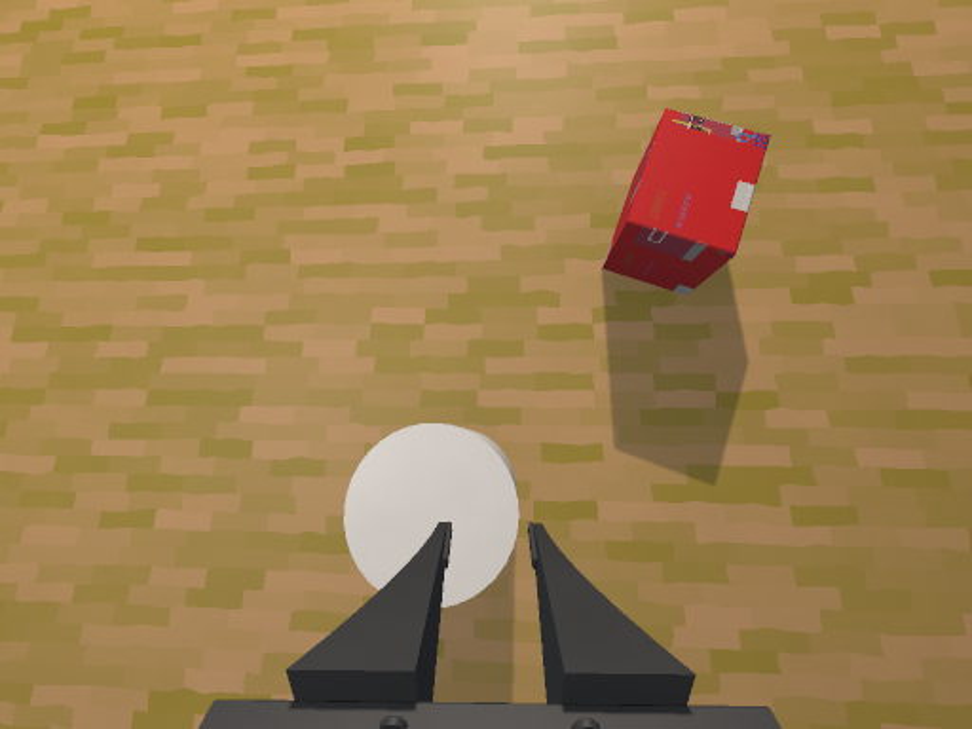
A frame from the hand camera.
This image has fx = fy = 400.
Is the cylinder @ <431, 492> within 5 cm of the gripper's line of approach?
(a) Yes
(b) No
a
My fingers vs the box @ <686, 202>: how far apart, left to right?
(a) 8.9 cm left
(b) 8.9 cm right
b
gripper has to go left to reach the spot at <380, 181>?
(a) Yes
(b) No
a
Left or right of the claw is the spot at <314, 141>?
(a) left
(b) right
a
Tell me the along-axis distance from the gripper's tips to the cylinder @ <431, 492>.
1.7 cm.
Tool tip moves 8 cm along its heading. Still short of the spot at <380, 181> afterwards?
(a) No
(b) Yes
b
